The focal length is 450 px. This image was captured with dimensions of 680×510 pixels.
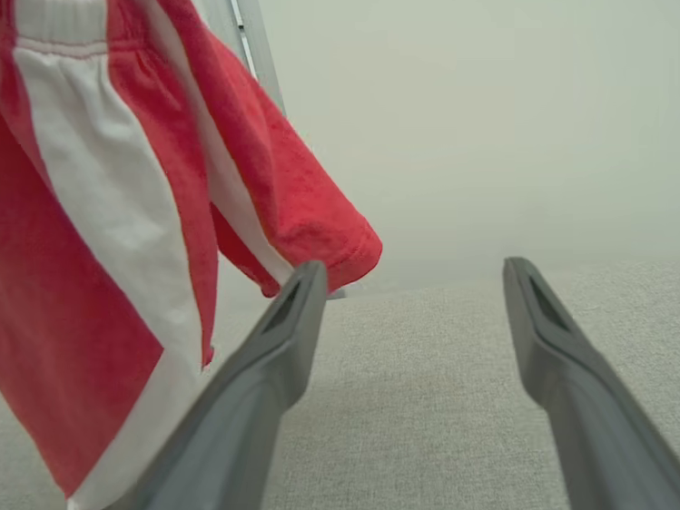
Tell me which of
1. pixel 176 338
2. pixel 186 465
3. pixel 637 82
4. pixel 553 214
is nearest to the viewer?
pixel 186 465

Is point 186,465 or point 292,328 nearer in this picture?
point 186,465

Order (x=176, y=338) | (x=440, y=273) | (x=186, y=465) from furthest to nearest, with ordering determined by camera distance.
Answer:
1. (x=440, y=273)
2. (x=176, y=338)
3. (x=186, y=465)

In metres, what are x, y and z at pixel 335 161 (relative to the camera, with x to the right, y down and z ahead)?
(-0.006, -0.151, 0.726)

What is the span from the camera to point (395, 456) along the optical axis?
0.906 feet

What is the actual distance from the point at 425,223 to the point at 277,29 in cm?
37.5

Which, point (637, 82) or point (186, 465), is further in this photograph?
point (637, 82)

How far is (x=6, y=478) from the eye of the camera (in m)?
0.34

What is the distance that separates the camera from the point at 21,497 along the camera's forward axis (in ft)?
1.06

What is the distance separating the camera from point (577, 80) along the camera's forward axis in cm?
61.3

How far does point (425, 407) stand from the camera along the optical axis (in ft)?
1.00

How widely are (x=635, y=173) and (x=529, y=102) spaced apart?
0.21 metres

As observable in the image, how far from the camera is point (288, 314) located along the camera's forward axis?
94mm

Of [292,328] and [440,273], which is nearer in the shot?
[292,328]

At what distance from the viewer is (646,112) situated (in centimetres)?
61.3

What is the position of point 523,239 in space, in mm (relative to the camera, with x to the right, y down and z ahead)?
(310, -26, 727)

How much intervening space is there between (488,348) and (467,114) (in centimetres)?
43.6

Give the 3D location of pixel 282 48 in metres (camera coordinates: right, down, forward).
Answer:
(-0.084, -0.308, 0.669)

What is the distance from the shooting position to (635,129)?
2.053 feet

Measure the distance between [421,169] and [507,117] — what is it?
0.15m

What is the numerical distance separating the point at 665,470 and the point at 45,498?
0.37m

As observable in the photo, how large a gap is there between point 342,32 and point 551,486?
621mm

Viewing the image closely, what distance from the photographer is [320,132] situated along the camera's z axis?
0.71m
